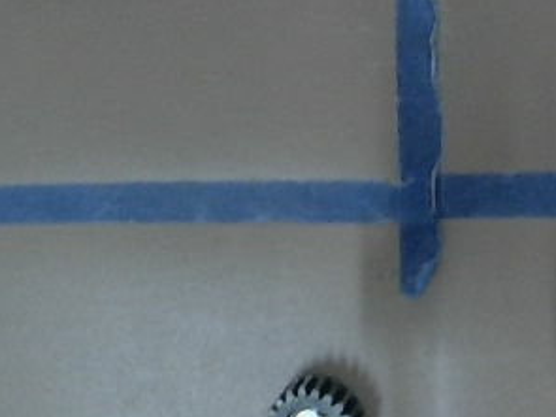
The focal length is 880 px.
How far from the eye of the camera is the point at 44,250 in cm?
22.4

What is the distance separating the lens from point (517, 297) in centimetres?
19.7

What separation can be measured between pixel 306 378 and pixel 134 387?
0.044m

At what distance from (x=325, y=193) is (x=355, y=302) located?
0.026 metres

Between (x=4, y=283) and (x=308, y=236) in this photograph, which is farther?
(x=4, y=283)

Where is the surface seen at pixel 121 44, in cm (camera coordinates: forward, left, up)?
(21.3, 3.8, 4.0)

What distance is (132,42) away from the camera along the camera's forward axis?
212 millimetres

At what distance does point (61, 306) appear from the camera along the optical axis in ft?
0.737

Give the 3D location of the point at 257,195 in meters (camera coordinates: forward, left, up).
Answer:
(0.209, 0.005, 0.003)

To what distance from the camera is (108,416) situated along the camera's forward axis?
0.225 m

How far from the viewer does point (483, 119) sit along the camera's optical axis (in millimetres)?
194

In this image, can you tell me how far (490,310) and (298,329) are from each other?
0.147 ft

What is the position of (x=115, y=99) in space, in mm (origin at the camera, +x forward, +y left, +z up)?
(215, 40, 27)

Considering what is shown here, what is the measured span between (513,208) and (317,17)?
0.062m

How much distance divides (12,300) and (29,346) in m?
0.012

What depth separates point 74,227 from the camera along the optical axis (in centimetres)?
22.1

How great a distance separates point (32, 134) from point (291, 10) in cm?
7.3

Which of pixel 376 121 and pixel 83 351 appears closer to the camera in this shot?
pixel 376 121

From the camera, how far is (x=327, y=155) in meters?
0.204

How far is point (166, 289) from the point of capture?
0.217 m

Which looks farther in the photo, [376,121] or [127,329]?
[127,329]
